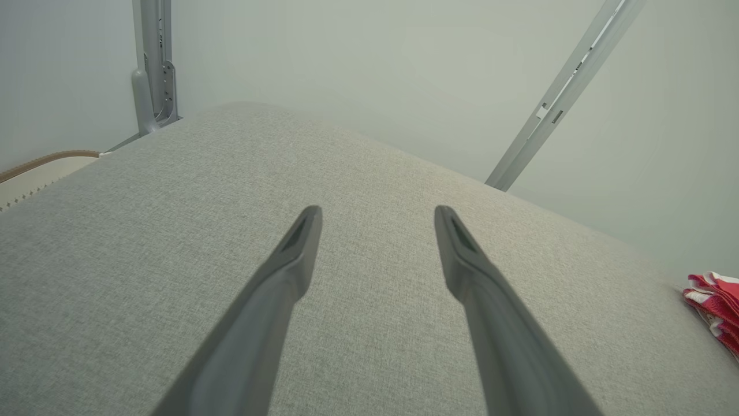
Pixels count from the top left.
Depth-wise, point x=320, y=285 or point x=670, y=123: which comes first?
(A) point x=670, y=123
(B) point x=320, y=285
(B) point x=320, y=285
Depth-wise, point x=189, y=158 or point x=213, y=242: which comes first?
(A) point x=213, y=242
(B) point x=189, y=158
(A) point x=213, y=242
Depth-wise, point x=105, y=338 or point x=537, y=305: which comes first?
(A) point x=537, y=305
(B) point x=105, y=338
(B) point x=105, y=338
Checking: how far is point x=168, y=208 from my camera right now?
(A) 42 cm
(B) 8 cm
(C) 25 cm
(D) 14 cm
(C) 25 cm
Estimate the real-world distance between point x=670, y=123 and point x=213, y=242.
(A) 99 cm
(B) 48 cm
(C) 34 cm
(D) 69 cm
(A) 99 cm
